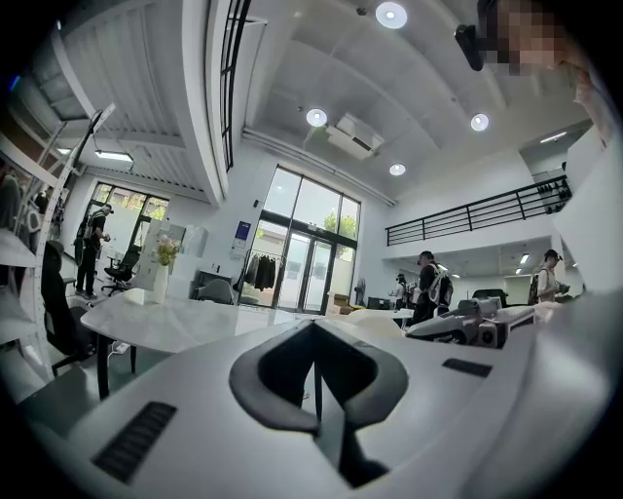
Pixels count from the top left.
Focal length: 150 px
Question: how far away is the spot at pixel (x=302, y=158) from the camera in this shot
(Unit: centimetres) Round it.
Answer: 422 centimetres

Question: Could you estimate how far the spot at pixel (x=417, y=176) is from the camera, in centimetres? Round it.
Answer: 468 centimetres

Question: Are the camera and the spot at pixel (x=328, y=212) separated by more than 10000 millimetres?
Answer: no

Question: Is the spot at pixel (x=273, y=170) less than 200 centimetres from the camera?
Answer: no

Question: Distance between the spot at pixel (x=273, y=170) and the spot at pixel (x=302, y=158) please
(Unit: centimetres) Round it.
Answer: 100 centimetres

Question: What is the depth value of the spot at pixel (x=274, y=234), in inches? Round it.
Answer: 163 inches

